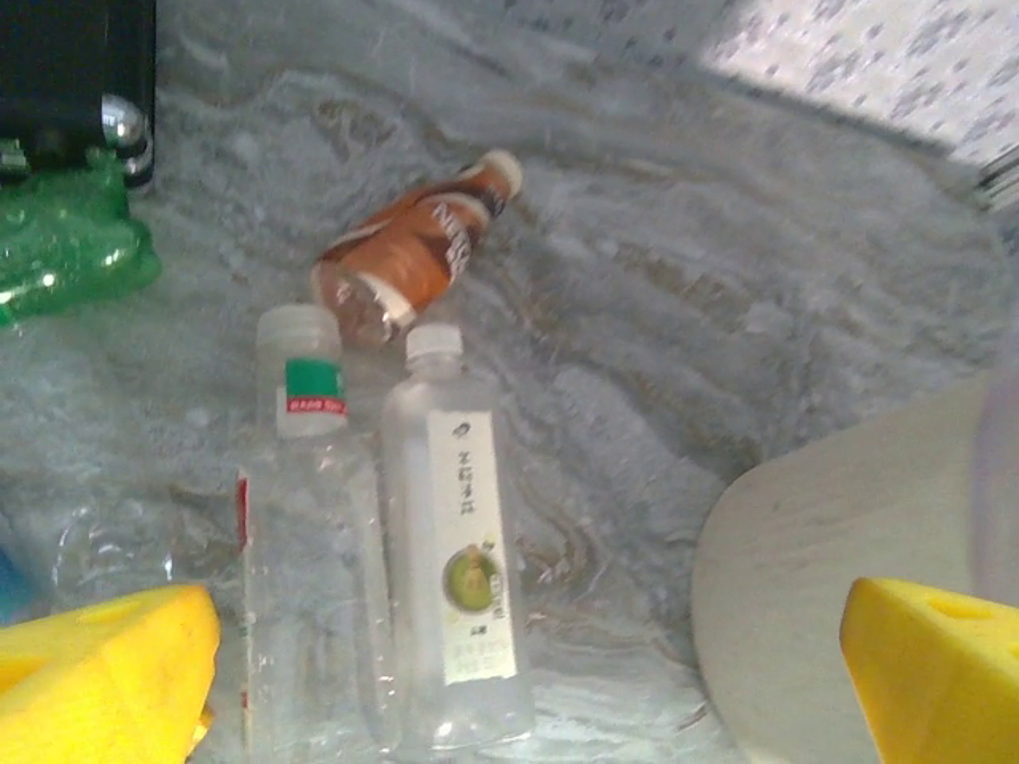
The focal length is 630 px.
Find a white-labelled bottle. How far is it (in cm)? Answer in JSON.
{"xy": [462, 573], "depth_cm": 28.4}
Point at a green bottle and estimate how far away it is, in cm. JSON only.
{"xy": [64, 255], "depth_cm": 27.5}
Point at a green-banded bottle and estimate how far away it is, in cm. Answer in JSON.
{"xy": [303, 526], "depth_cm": 28.3}
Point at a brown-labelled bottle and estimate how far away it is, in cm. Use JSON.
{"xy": [417, 247], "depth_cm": 32.9}
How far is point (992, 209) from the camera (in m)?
0.744
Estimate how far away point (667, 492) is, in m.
0.409
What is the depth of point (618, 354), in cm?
43.0
